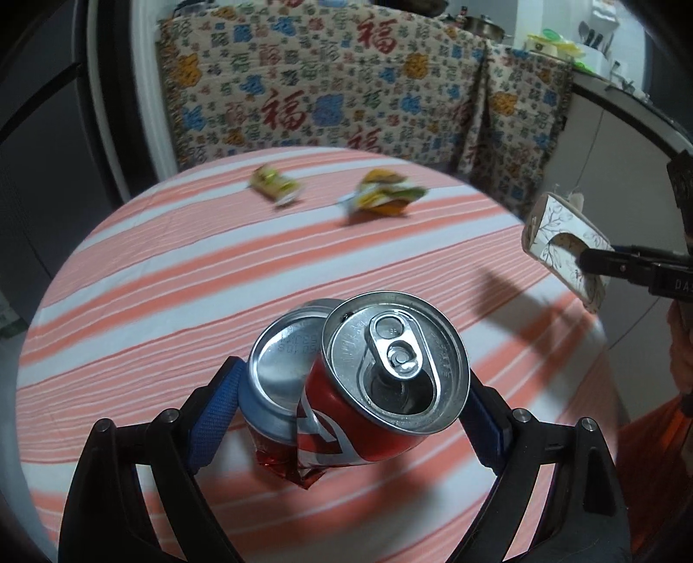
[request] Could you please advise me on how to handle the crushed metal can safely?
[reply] Hold it gently but firmly by its sides, keeping clear of any sharp edges around the opening and creases.
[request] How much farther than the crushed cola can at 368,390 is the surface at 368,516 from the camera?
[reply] 3.2 centimeters
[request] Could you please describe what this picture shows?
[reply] A black gripper is around a crushed red and silver can above a striped table with crumpled litter on it, while another gripper on the right holds a white patterned carton.
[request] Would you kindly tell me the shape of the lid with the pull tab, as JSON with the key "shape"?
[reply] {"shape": "round"}
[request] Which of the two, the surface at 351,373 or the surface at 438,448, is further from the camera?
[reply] the surface at 438,448
